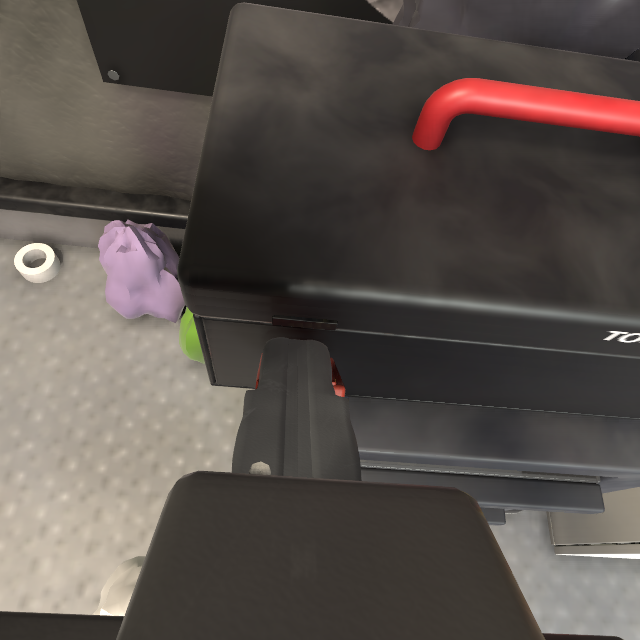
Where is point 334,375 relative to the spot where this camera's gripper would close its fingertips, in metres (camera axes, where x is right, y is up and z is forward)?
(0.015, -0.010, 0.041)

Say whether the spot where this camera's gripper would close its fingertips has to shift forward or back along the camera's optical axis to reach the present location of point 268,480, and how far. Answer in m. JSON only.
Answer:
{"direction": "back", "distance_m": 0.120}

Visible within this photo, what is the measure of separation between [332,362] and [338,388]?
0.124 ft

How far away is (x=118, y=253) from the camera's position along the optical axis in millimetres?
939

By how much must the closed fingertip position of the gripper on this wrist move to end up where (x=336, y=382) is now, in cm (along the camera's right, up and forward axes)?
(1.5, -1.1, 3.0)

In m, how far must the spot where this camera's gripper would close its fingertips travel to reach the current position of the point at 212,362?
0.12

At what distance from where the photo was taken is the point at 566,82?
26.1 centimetres

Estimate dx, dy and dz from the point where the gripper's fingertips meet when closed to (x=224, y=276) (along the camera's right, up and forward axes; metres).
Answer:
(-0.028, 0.031, 0.019)

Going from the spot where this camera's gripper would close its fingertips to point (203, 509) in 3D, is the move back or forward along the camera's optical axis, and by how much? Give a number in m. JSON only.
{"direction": "back", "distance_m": 0.125}

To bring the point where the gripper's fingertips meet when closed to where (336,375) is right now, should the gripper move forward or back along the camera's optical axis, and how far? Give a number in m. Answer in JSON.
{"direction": "forward", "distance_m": 0.041}

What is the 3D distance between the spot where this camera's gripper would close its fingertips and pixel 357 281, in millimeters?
44

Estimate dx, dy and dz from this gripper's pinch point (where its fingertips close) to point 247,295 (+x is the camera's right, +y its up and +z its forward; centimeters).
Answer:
(-2.0, 2.4, 2.4)

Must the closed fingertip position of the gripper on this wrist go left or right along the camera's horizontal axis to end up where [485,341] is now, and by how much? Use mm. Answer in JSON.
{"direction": "right", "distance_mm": 84}

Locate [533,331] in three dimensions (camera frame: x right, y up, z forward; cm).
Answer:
(9.2, -0.5, 20.9)

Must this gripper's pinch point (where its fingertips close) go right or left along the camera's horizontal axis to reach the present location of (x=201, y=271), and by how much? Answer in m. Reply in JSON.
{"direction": "left", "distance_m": 0.037}

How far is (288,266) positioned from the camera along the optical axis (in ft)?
0.62

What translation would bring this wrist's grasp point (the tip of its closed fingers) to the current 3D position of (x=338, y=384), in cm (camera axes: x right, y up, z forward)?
(1.6, -1.2, 2.8)

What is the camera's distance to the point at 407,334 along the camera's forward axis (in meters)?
0.22
